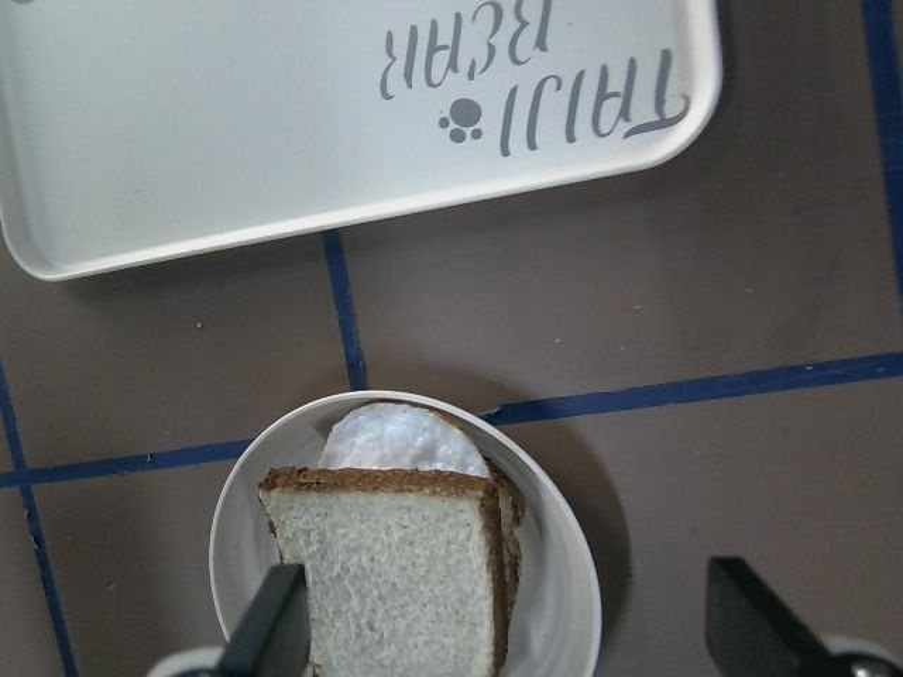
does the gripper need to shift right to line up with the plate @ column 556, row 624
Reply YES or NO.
YES
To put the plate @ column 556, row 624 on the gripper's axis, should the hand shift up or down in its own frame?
down
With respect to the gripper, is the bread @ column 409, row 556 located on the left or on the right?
left
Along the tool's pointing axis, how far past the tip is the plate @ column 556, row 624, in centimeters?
14.8 cm
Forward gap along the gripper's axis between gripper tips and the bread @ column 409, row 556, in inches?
4.6 in
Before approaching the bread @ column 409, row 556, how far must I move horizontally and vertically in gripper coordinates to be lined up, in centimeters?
3.1 cm to the left; 4.9 cm down
